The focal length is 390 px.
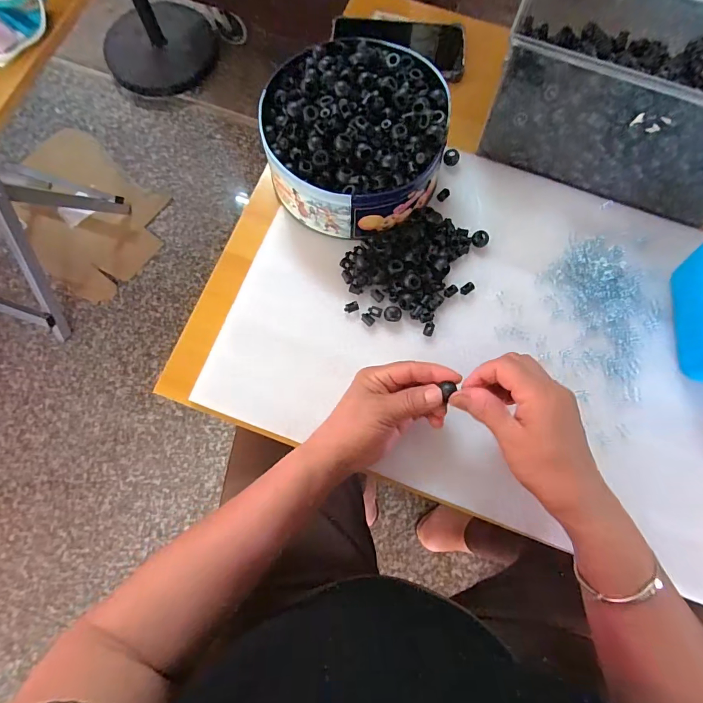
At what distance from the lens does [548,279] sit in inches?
16.21

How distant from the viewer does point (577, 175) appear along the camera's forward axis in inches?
17.03

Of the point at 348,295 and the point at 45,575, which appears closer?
the point at 348,295

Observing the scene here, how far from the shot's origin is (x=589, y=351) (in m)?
0.394

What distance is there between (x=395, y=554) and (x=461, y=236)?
2.211 ft

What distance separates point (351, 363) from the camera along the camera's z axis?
389 millimetres

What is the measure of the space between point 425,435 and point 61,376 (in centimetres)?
92.2

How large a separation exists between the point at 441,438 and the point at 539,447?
11.7 cm

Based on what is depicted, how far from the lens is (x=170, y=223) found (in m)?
0.974

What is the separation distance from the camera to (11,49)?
19.31 inches

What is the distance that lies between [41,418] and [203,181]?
2.253 feet

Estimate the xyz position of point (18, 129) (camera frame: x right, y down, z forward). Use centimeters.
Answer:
(-80.9, -54.0, 94.6)

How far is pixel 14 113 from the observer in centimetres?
93.2

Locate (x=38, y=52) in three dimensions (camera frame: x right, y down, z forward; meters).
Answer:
(-0.415, -0.396, 0.516)

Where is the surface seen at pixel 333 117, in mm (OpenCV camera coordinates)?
(-17, -218, 363)

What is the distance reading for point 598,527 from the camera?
26.5cm

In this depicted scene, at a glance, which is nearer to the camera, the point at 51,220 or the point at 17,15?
the point at 17,15

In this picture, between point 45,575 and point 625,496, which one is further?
point 45,575

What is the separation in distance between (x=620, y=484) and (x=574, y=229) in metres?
0.267

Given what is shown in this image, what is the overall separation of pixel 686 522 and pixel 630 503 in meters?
0.046

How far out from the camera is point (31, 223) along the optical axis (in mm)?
1012

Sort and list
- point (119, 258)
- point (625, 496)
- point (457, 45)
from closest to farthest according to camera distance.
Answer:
point (625, 496) → point (457, 45) → point (119, 258)

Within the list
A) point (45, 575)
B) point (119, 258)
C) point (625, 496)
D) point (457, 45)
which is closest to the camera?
point (625, 496)
